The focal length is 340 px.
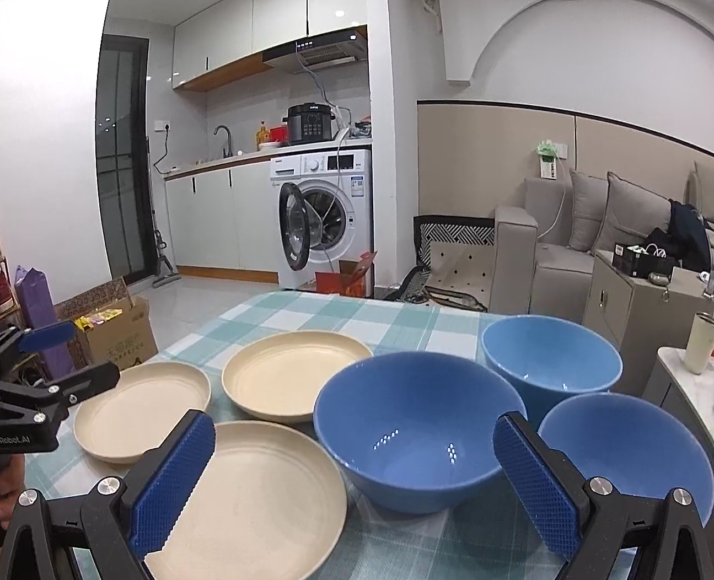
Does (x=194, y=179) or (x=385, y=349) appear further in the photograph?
(x=194, y=179)

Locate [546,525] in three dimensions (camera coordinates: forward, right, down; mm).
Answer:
(62, 50, 60)

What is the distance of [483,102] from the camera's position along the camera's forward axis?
1795 mm

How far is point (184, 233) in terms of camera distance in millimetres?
2491

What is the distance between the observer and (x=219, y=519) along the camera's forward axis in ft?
0.702

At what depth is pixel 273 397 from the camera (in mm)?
387

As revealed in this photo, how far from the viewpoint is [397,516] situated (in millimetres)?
229

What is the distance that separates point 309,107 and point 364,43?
61.3cm

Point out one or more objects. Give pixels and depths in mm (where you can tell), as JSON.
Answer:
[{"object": "tumbler", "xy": [699, 343]}, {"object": "largest", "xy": [409, 428], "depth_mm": 300}, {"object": "checked tablecloth", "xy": [393, 572], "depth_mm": 179}]

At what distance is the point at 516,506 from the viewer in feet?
0.731

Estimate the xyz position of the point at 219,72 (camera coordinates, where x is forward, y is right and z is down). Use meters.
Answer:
(2.128, -1.079, -1.765)

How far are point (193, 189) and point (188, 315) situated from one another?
107.1cm

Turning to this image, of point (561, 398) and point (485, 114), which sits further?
point (485, 114)

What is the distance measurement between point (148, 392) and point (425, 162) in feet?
6.883

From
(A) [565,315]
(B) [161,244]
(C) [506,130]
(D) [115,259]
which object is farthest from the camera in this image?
(B) [161,244]

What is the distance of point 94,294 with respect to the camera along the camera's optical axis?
1.378 metres

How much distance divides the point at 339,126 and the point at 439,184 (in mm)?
742

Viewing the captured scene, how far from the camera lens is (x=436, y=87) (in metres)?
1.900
